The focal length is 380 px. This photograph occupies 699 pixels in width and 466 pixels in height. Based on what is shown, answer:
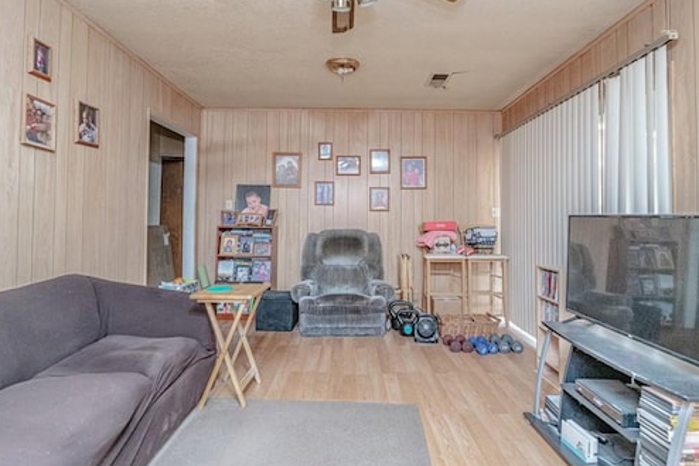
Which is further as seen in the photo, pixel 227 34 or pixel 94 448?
pixel 227 34

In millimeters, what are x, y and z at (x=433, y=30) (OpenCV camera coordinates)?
(607, -1462, 2752)

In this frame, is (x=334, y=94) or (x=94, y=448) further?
(x=334, y=94)

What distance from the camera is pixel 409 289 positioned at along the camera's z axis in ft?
15.0

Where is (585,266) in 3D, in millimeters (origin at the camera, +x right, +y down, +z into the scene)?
(1388, 200, 2240)

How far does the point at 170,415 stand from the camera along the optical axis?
1.99 meters

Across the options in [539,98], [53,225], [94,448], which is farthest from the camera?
[539,98]

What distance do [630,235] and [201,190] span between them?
4.41 meters

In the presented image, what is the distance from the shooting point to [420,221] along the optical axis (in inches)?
190

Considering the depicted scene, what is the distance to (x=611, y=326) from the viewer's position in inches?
78.1

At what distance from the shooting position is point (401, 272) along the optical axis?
4668 millimetres

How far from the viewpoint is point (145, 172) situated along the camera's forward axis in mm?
3458

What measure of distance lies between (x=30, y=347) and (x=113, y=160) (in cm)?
172

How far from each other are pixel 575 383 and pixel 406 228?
295 centimetres

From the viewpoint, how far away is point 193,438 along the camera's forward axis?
80.2 inches

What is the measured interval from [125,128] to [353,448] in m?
3.01

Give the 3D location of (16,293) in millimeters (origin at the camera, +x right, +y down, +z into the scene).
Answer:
(-1655, 302, 1841)

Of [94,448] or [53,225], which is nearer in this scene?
[94,448]

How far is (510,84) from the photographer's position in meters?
3.85

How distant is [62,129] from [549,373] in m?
3.77

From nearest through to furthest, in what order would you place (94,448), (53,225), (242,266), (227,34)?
(94,448) < (53,225) < (227,34) < (242,266)

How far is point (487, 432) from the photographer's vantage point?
2150 mm

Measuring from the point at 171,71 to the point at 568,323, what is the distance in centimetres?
388
